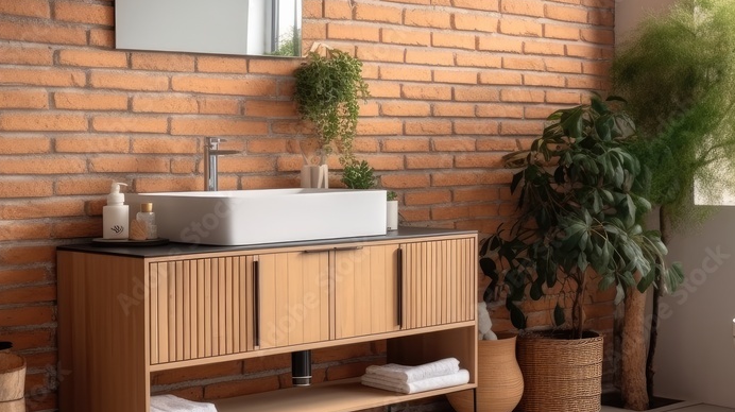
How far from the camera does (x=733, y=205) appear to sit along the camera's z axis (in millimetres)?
4569

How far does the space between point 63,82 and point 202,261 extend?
0.76m

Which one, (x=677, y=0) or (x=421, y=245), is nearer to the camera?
(x=421, y=245)

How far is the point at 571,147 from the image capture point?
4.27 m

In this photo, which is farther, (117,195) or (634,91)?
(634,91)

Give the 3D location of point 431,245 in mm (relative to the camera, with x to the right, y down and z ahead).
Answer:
(229, 142, 3796)

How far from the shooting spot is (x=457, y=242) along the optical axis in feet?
12.8

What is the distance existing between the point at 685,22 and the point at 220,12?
6.34ft

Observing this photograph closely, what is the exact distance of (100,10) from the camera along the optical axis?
3.48 m

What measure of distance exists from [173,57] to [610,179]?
1738 millimetres

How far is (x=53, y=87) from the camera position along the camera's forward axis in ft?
11.2

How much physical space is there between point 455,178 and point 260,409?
1393mm

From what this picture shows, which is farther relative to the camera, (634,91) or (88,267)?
(634,91)

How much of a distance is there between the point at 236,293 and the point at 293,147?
0.86 metres

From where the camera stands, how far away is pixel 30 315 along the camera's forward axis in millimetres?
3376

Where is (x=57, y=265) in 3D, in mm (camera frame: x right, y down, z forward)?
(-977, 190, 3419)

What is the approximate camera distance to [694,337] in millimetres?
4728

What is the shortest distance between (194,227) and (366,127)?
3.45 feet

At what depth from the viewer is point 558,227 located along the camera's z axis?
424cm

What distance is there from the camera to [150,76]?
3.60m

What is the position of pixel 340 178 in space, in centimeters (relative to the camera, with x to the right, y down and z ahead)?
(-10, -10, 406)
